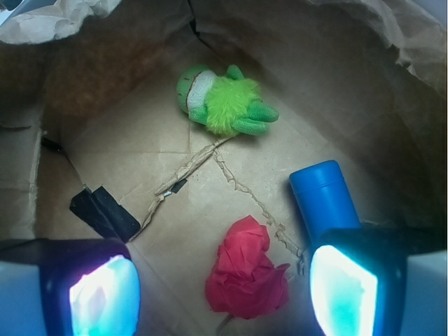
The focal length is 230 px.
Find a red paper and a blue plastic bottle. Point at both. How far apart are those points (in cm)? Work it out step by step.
Red paper: at (245, 272), depth ≈ 12.4 cm
Blue plastic bottle: at (323, 199), depth ≈ 14.1 cm
Offset across the image ≈ 6.3 cm
Depth offset = 14.1 − 12.4 = 1.7 cm
Total distance = √(offset across the image² + depth offset²) = √(6.3² + 1.7²) = 6.5 cm
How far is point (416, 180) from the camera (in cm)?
14.0
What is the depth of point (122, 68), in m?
0.185
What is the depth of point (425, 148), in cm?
11.6
